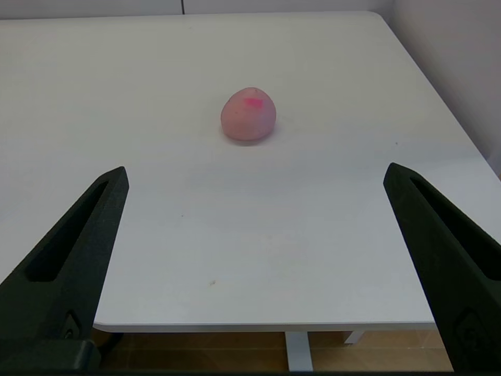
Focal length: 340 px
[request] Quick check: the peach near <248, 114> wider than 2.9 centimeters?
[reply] yep
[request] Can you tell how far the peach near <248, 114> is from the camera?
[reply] 0.360 meters
